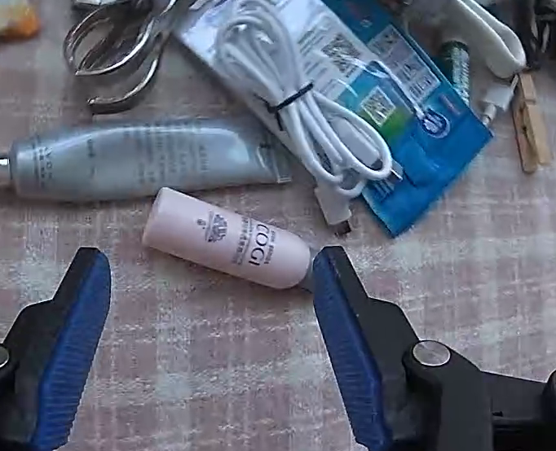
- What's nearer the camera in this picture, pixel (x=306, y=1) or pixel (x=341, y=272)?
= pixel (x=341, y=272)
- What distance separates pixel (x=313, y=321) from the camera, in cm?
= 18.0
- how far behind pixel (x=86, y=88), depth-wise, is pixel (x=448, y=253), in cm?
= 6.1
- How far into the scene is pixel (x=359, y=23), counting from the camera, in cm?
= 19.4
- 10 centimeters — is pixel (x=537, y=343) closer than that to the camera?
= No.
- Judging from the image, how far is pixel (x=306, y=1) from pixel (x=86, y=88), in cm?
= 9.4
